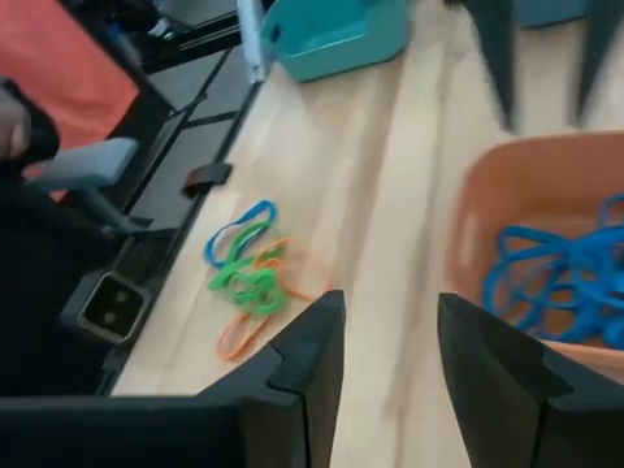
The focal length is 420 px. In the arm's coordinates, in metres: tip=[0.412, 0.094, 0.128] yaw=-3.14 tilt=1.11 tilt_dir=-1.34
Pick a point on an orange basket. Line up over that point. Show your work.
Orange basket: pixel (540, 182)
Where the gripper would land: (491, 437)
Gap right in the image ≈ 0.056 m
Gap up in the image ≈ 0.115 m
Image right, in the arm's axes = (cos(yaw), sin(yaw)) = (cos(-3.14), sin(-3.14)) = (-1.000, -0.002)
Image up, in the arm's axes = (-sin(yaw), cos(yaw)) = (0.002, -1.000)
Move = gap right · image right + gap up · image up = 0.056 · (-1.000, -0.002) + 0.115 · (0.002, -1.000) = (-0.056, -0.115) m
New position = tip + move = (0.412, 0.094) + (-0.056, -0.115) = (0.356, -0.021) m
Distance to move = √((-0.056)² + (-0.115)²) = 0.128 m
Already lined up (within 0.02 m)? 0.128 ≥ 0.02, so no
